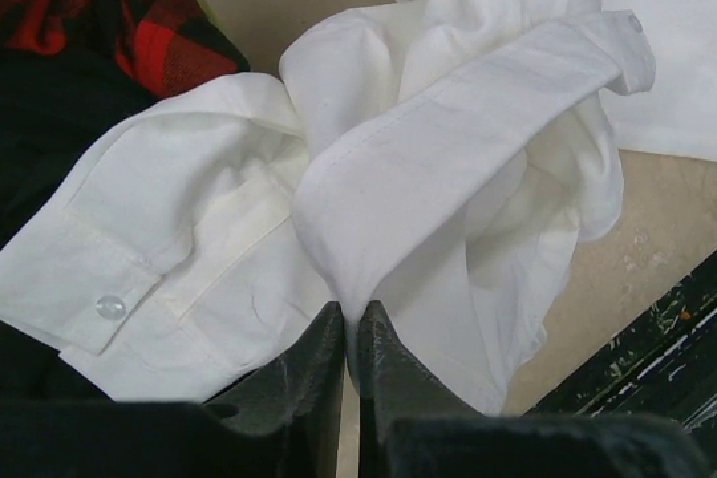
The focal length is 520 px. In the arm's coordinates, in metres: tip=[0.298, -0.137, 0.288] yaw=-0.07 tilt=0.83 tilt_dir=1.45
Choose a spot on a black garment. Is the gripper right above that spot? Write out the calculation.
Black garment: at (28, 113)
Spot straight below the gripper: (348, 254)
Offset right in the image ≈ -0.140 m
Offset up in the image ≈ 0.072 m
Image right, in the arm's axes = (cos(yaw), sin(yaw)) = (cos(-0.07), sin(-0.07)) = (0.998, -0.070)
Image up, in the arm's axes = (-sin(yaw), cos(yaw)) = (0.070, 0.998)
Move = offset right · image right + offset up · image up = -0.140 · (0.998, -0.070) + 0.072 · (0.070, 0.998) = (-0.135, 0.082) m
New position = tip + move = (0.298, -0.137) + (-0.135, 0.082) = (0.163, -0.055) m
Distance to move = √((-0.135)² + 0.082²) = 0.158 m
Lined up (within 0.02 m)? 0.158 ≥ 0.02, so no
